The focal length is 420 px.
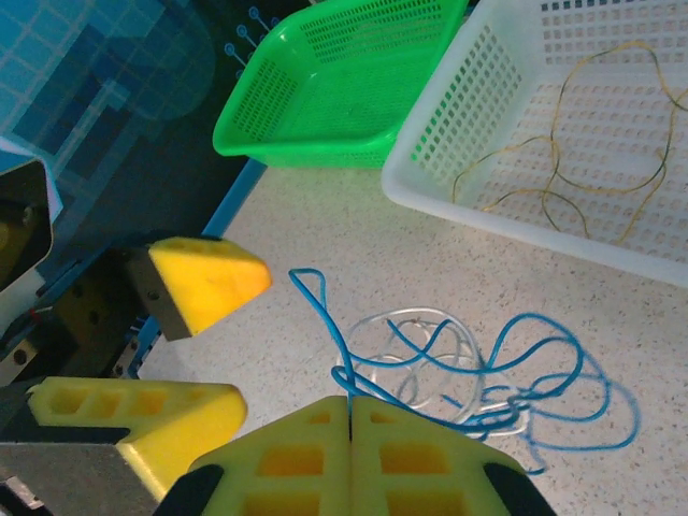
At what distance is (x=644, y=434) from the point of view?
0.962 feet

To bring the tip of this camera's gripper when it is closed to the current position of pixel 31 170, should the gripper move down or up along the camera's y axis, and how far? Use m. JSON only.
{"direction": "up", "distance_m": 0.070}

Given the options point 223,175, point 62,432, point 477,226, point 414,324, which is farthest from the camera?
point 223,175

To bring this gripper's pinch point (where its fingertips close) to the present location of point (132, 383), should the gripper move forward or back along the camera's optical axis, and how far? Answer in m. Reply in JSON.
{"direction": "forward", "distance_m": 0.042}

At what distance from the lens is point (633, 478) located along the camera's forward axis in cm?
28.7

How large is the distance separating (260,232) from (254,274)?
0.428 meters

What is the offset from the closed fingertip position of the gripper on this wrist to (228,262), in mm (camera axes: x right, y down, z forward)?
(-62, -34, 125)

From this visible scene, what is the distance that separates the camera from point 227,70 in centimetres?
68.7

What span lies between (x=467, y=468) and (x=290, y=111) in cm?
72.3

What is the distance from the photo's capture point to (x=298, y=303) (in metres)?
0.533

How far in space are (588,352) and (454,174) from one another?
0.207 meters

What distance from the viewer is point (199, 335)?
2.031ft

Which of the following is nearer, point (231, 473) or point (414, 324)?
point (231, 473)

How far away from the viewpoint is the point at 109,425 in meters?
0.121

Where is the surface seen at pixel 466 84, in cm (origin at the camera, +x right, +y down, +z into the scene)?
(12.0, -17.8, 41.8)

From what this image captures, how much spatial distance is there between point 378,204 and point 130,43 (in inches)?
16.58

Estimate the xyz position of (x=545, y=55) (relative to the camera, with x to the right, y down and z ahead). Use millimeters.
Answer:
(212, -220, 442)

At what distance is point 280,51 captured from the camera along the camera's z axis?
0.689 m

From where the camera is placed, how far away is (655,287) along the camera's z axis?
0.326 m

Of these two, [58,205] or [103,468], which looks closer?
[103,468]

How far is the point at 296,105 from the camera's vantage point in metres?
0.716

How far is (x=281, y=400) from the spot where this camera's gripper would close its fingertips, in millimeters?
419

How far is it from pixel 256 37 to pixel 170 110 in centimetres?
19.3

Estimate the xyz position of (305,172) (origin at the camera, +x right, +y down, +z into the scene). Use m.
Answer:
(-0.060, -0.136, 0.637)

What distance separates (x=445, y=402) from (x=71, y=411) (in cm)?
31.7

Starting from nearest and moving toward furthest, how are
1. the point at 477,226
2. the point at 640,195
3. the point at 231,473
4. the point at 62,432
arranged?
the point at 231,473, the point at 62,432, the point at 477,226, the point at 640,195

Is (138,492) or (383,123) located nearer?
(138,492)
